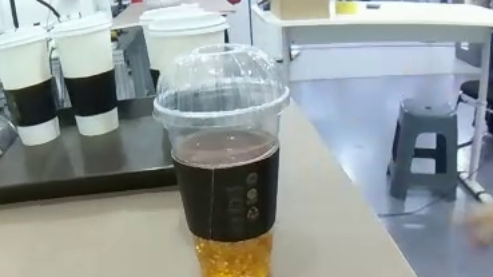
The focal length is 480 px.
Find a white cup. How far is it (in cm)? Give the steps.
Pixel: (19, 48)
Edge pixels: (5, 90), (52, 83)
Apparent span = √((52 - 5)² + (90 - 83)²) = 48 px
True span ≈ 6.9 cm
Distance from the camera = focal length × true span / apparent span = 480 × 6.9 / 48 = 69.0 cm
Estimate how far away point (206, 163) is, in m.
0.31
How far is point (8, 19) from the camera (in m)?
2.42
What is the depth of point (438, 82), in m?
3.79
